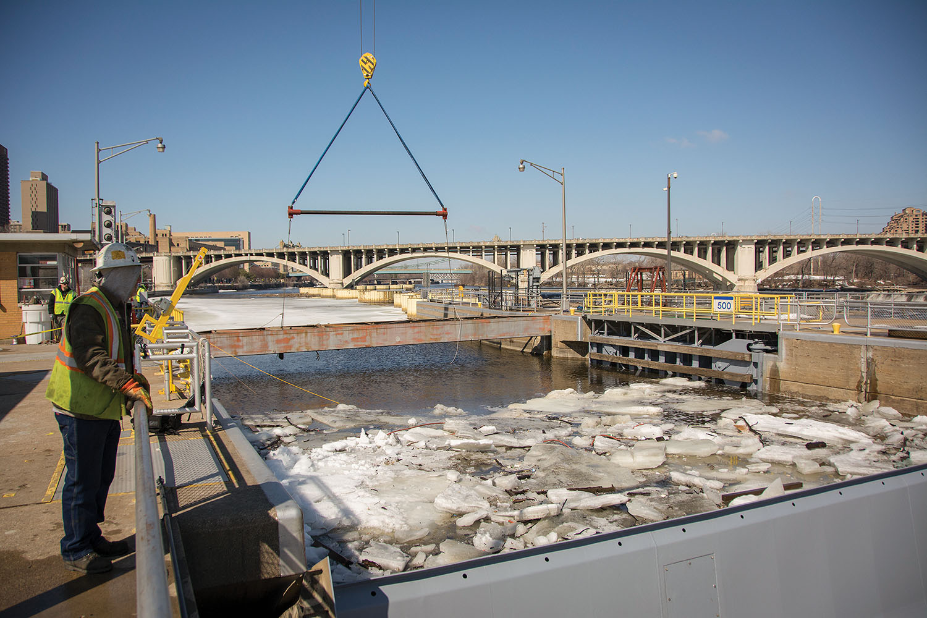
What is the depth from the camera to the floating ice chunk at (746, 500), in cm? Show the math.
Opposite edges: (728, 503), (760, 496)
Actual size parallel to the image plane ≈ 37.0 cm
Apparent size = √((760 - 728)² + (503 - 496)²) = 33 px
Focal length ≈ 550 px
Depth = focal length × actual size / apparent size = 550 × 37.0 / 33 = 616.7 cm
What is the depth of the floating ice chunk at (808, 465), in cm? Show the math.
Opposite edges: (795, 466), (821, 467)
Actual size parallel to the image plane ≈ 36.7 cm
Apparent size = √((821 - 795)² + (467 - 466)²) = 26 px
Depth = focal length × actual size / apparent size = 550 × 36.7 / 26 = 776.3 cm
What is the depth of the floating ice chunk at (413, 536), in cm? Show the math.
Opposite edges: (393, 535), (429, 533)
Actual size parallel to the image plane ≈ 34.3 cm
Apparent size = √((429 - 393)² + (535 - 533)²) = 36 px
Depth = focal length × actual size / apparent size = 550 × 34.3 / 36 = 524.0 cm
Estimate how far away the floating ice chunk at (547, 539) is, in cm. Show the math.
Opposite edges: (532, 543), (558, 535)
Actual size parallel to the image plane ≈ 25.4 cm
Apparent size = √((558 - 532)² + (543 - 535)²) = 27 px
Depth = focal length × actual size / apparent size = 550 × 25.4 / 27 = 517.4 cm
